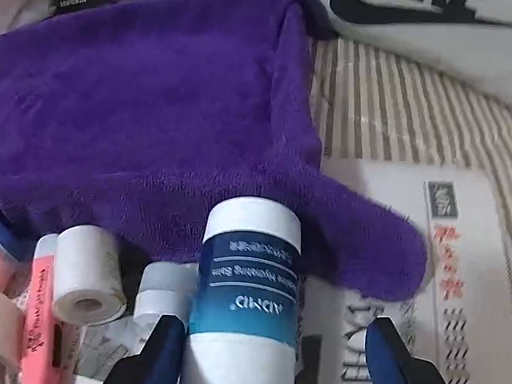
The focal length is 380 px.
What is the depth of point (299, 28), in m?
0.215
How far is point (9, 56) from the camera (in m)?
0.271
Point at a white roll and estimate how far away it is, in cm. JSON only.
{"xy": [88, 296], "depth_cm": 12.7}
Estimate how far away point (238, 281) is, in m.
0.114
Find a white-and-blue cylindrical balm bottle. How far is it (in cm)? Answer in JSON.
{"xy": [239, 365], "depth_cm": 10.2}
